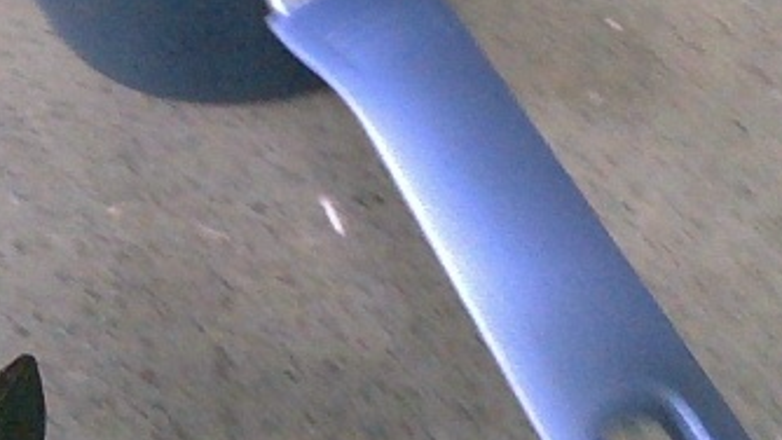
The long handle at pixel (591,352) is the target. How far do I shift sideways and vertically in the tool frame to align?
right 37 mm, down 37 mm
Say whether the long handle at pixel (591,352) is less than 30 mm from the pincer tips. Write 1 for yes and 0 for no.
0
